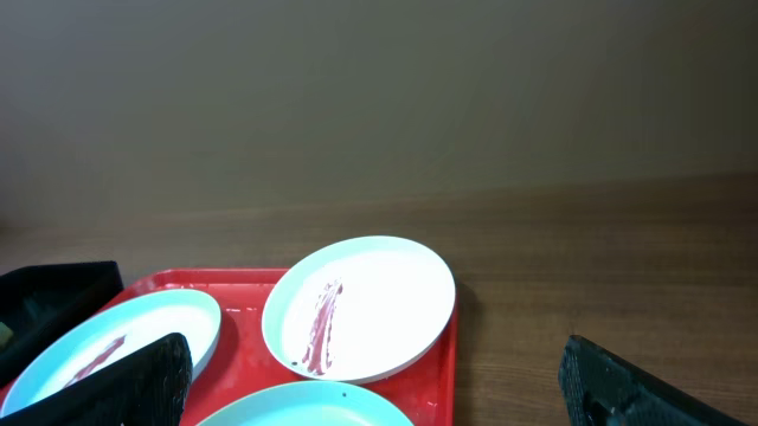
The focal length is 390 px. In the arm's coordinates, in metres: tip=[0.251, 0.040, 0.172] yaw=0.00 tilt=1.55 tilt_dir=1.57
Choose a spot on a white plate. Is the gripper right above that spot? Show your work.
White plate: pixel (359, 308)
Spot straight below the gripper: below the image
Offset right in the image ≈ -0.044 m
Offset up in the image ≈ 0.229 m
Image right, in the arm's axes = (cos(yaw), sin(yaw)) = (cos(0.00), sin(0.00)) = (1.000, 0.000)
Image up, in the arm's axes = (-sin(yaw), cos(yaw)) = (0.000, 1.000)
Move = offset right × image right + offset up × image up = -0.044 × (1.000, 0.000) + 0.229 × (0.000, 1.000) = (-0.044, 0.229) m
New position = tip + move = (0.251, 0.040) + (-0.044, 0.229) = (0.207, 0.269) m
Length of the move = √((-0.044)² + 0.229²) = 0.233 m
Lined up (within 0.02 m)? 0.233 ≥ 0.02, so no
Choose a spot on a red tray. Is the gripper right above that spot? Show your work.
Red tray: pixel (243, 370)
Spot straight below the gripper: below the image
Offset right in the image ≈ -0.149 m
Offset up in the image ≈ 0.175 m
Image right, in the arm's axes = (cos(yaw), sin(yaw)) = (cos(0.00), sin(0.00)) = (1.000, 0.000)
Image up, in the arm's axes = (-sin(yaw), cos(yaw)) = (0.000, 1.000)
Move = offset right × image right + offset up × image up = -0.149 × (1.000, 0.000) + 0.175 × (0.000, 1.000) = (-0.149, 0.175) m
New position = tip + move = (0.251, 0.040) + (-0.149, 0.175) = (0.102, 0.215) m
Length of the move = √((-0.149)² + 0.175²) = 0.230 m
Lined up (within 0.02 m)? 0.230 ≥ 0.02, so no
